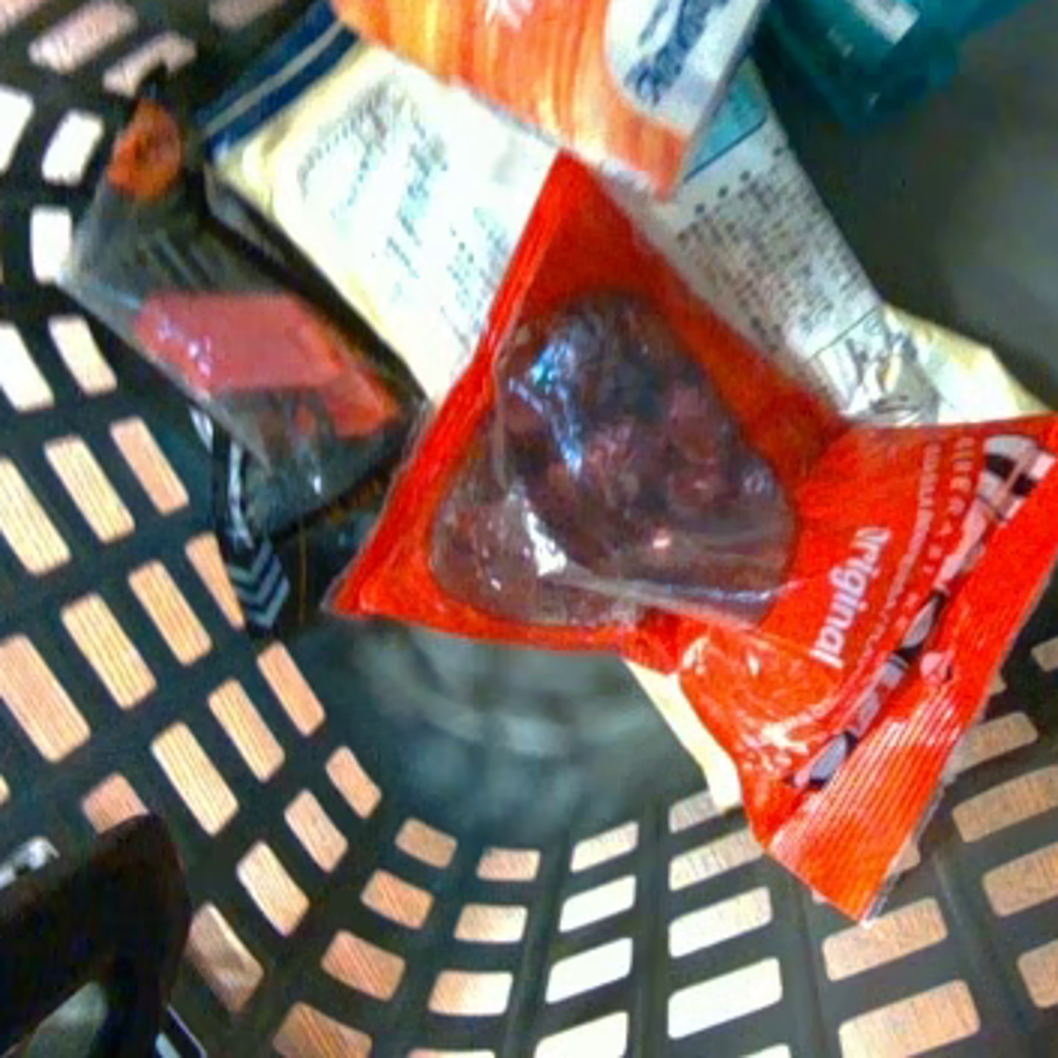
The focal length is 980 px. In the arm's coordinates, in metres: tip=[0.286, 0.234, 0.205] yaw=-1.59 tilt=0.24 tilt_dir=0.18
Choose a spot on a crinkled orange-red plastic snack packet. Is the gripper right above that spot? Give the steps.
Crinkled orange-red plastic snack packet: at (600, 55)
Spot straight below the gripper: (685, 582)
Error right in the image ≈ -0.018 m
Error up in the image ≈ 0.100 m
Image right, in the arm's axes = (cos(yaw), sin(yaw)) = (cos(-1.59), sin(-1.59)) = (-0.019, -1.000)
Image up, in the arm's axes = (-sin(yaw), cos(yaw)) = (1.000, -0.019)
Move = error right × image right + error up × image up = -0.018 × (-0.019, -1.000) + 0.100 × (1.000, -0.019) = (0.100, 0.016) m
New position = tip + move = (0.286, 0.234) + (0.100, 0.016) = (0.386, 0.250) m
Length of the move = √(0.100² + 0.016²) = 0.101 m
Lined up (within 0.02 m)? 0.101 ≥ 0.02, so no
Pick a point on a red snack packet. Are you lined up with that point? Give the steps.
Red snack packet: at (648, 514)
Spot straight below the gripper: (685, 582)
Error right in the image ≈ -0.008 m
Error up in the image ≈ 0.012 m
Image right, in the arm's axes = (cos(yaw), sin(yaw)) = (cos(-1.59), sin(-1.59)) = (-0.019, -1.000)
Image up, in the arm's axes = (-sin(yaw), cos(yaw)) = (1.000, -0.019)
Move = error right × image right + error up × image up = -0.008 × (-0.019, -1.000) + 0.012 × (1.000, -0.019) = (0.012, 0.008) m
New position = tip + move = (0.286, 0.234) + (0.012, 0.008) = (0.298, 0.242) m
Length of the move = √(0.012² + 0.008²) = 0.014 m
Lined up (within 0.02 m)? 0.014 < 0.02, so yes
